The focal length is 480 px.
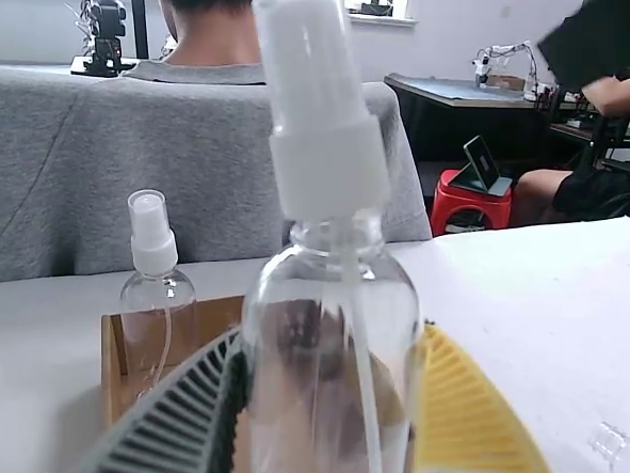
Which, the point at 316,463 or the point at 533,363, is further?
the point at 533,363

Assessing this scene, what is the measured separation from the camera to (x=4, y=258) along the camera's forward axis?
47.7 cm

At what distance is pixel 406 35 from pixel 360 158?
292.5 cm

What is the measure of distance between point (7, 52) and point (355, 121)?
252.6 centimetres

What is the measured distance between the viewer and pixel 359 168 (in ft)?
0.299

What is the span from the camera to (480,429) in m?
0.089

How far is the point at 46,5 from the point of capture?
6.792ft

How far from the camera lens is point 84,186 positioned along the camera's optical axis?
0.462 m

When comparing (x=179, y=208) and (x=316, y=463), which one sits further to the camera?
(x=179, y=208)

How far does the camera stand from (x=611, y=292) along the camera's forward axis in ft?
1.797

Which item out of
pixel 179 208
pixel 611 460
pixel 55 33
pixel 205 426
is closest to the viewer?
pixel 205 426

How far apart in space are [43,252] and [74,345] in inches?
5.13

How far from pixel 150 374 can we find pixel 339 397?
0.898 feet

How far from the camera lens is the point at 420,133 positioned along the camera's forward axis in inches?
96.02

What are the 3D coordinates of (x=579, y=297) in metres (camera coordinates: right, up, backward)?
(0.291, -0.067, -0.535)

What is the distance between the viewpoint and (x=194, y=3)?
61.4cm

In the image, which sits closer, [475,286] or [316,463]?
[316,463]

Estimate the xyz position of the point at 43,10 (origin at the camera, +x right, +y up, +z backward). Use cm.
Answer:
(-117.4, 97.6, -207.0)

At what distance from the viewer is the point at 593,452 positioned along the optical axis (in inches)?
13.78

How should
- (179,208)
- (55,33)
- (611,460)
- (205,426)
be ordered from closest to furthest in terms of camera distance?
(205,426)
(611,460)
(179,208)
(55,33)

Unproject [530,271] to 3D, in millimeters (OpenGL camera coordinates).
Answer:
(257, -42, -580)

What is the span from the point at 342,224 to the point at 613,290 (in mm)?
566
